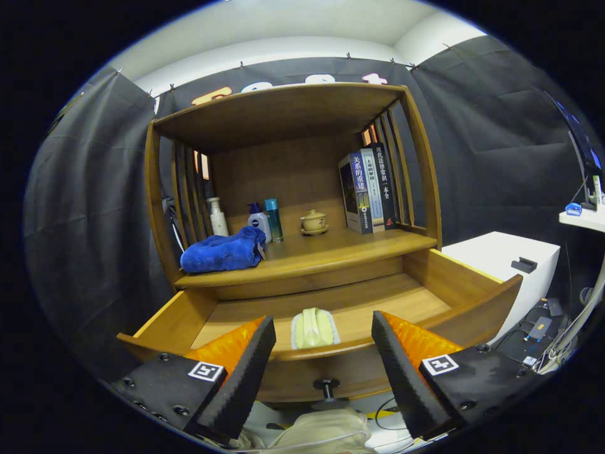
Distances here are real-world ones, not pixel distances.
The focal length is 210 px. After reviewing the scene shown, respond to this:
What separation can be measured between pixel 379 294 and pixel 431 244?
0.16 meters

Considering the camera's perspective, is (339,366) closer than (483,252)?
Yes

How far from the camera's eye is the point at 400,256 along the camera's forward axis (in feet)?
1.45

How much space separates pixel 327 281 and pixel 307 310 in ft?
0.43

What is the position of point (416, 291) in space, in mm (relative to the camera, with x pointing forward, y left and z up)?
(355, -230, -151)

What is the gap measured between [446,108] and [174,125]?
1357mm

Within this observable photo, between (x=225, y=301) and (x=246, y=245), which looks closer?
(x=246, y=245)

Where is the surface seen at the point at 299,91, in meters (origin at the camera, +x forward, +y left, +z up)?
(0.305, 0.013, 0.291)

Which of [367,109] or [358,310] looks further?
[367,109]

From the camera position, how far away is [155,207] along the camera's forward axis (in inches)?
12.45

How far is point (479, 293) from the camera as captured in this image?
7.76 inches

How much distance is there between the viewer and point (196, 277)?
0.35m

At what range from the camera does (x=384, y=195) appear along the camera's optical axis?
48.1 cm

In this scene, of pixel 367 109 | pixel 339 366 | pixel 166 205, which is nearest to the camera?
pixel 339 366

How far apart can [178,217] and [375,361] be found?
1.527 feet

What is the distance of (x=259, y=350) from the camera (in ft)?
0.33

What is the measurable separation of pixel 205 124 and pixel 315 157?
0.37 metres

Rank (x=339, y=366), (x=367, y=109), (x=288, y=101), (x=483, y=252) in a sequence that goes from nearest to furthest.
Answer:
(x=339, y=366) < (x=288, y=101) < (x=367, y=109) < (x=483, y=252)

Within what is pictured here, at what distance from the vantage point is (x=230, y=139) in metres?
0.51

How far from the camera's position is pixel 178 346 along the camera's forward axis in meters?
0.24

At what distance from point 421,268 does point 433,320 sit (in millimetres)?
256

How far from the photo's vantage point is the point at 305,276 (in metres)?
0.43

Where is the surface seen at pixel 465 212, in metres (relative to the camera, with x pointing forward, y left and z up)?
(0.893, -0.908, 0.109)
